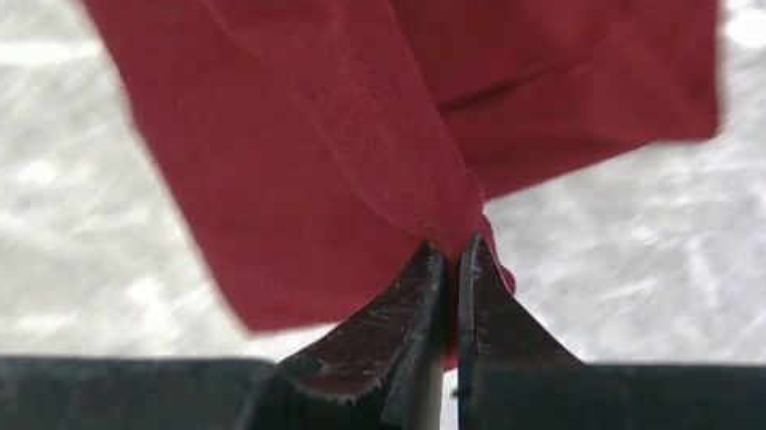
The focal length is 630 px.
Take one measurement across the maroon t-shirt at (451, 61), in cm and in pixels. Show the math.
Real span ≈ 23.5 cm
Opposite edges: (115, 61), (714, 61)
Apparent span = 714 − 115 = 599 px
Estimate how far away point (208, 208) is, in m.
0.231
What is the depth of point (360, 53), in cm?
12.3
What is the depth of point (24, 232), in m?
0.279
